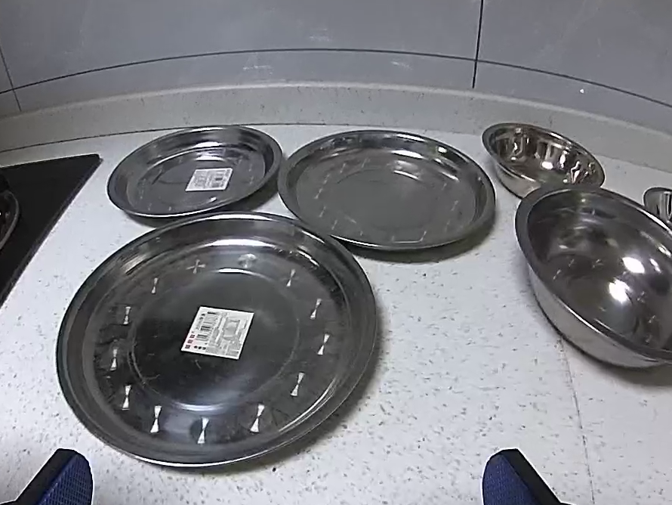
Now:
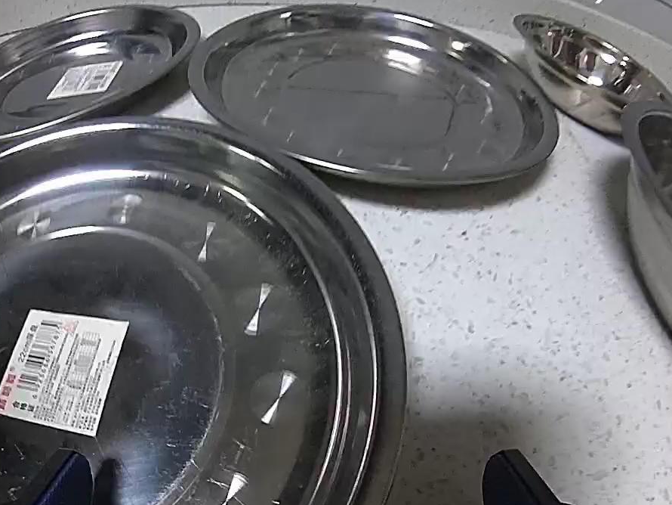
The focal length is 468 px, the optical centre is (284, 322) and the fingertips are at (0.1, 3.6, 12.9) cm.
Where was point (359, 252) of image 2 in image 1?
[364, 285]
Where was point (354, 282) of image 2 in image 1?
[361, 298]
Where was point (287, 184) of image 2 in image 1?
[331, 250]
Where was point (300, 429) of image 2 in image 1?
[332, 356]
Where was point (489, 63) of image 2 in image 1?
[461, 166]
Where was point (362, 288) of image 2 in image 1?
[364, 301]
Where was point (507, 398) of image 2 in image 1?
[434, 350]
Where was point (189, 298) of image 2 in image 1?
[282, 303]
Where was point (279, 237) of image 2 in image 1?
[327, 276]
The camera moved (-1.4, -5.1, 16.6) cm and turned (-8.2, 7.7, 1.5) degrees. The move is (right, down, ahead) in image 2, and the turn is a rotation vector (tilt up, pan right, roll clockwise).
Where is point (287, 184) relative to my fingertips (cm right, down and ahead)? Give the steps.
Same point in image 1: (331, 250)
Lens distortion: too large to triangulate
Depth ≈ 15.8 cm
Right of the camera = (x − centre x) × depth / focal length = (287 − 284) × 15.8 / 468 = 0.1 cm
Down from the camera = (y − centre y) × depth / focal length = (184 − 322) × 15.8 / 468 = -4.7 cm
Offset = (right, down, depth) − fingertips = (0.1, -4.7, 15.8) − (0.1, 3.6, 12.9) = (0.0, -8.3, 2.9) cm
Is that point where the fingertips would close? no
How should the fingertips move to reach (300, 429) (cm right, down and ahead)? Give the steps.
Same point in image 1: (332, 356)
Lens distortion: small
Corrected for the turn = (332, 356) rotated by (8.2, -7.7, -1.5) degrees = (269, 288)
Shift in y = 288 − 429 = -141 px
Pixels from centre = 288 − 322 = -34 px
Depth = (focal length × move down − pixels from centre × move ahead) / shift = (468 × (-5.1) − (-34) × 16.6) / (-141) = (-2386.8 − (-564.4)) / (-141) = -1822.4 / (-141) = 12.9 cm
Right of the camera = (x − centre x) × depth / focal length = (300 − 284) × 12.9 / 468 = 0.4 cm
Down from the camera = (y − centre y) × depth / focal length = (429 − 322) × 12.9 / 468 = 2.9 cm
Offset = (right, down, depth) − fingertips = (0.4, 2.9, 12.9) − (0.1, 3.6, 12.9) = (0.3, -0.7, 0.0) cm
Is that point where the fingertips would close? yes
